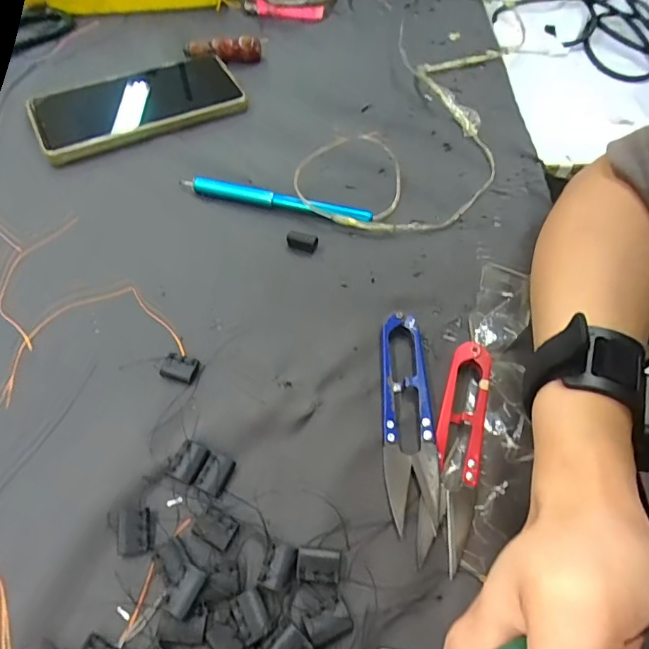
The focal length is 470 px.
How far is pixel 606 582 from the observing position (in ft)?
0.434

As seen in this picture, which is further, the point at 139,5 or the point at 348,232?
the point at 139,5

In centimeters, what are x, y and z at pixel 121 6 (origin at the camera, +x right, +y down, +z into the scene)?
(-20.3, -31.8, 47.1)

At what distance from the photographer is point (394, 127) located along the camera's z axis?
1.259 feet

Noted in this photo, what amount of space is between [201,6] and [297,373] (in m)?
0.420

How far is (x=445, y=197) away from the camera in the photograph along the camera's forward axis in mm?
340

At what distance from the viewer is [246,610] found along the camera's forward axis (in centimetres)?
20.8

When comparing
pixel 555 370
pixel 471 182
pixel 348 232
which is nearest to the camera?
pixel 555 370

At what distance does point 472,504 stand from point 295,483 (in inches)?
3.48

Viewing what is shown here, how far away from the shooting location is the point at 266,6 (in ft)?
1.520

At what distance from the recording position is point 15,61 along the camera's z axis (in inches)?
16.99

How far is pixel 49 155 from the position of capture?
0.352 m

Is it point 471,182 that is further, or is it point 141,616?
point 471,182

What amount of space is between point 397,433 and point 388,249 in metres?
0.125

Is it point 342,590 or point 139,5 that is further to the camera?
point 139,5

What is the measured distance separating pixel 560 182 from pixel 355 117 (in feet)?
0.603

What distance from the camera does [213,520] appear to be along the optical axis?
0.748 ft

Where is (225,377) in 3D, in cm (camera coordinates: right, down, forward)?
(-5.6, 3.0, 26.7)

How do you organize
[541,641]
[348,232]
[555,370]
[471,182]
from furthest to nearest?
[471,182] → [348,232] → [555,370] → [541,641]

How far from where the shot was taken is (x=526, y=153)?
0.364m

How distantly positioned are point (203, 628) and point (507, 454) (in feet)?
0.546

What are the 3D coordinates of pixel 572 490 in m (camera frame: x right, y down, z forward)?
(0.090, 0.060, 0.171)

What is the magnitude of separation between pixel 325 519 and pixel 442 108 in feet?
1.078
